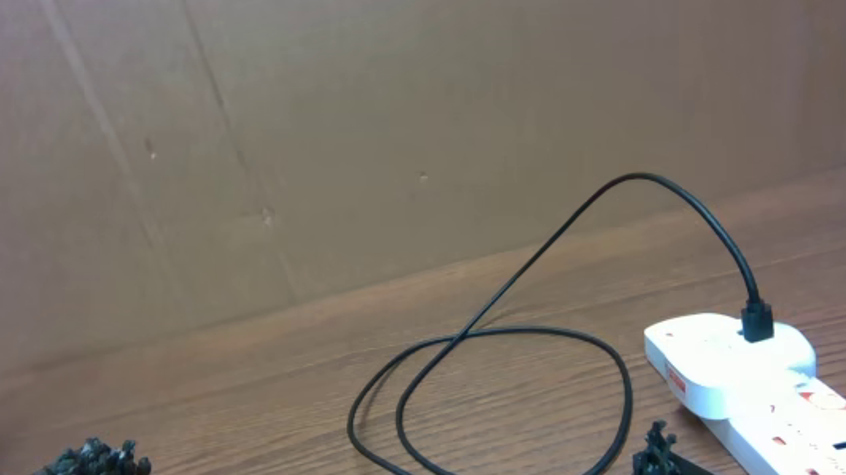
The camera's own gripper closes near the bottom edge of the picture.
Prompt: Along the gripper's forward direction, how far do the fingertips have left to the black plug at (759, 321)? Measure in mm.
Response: 205 mm.

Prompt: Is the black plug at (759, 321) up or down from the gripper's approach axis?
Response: Down.

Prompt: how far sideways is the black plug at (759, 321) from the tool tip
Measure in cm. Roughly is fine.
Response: Right 23 cm.

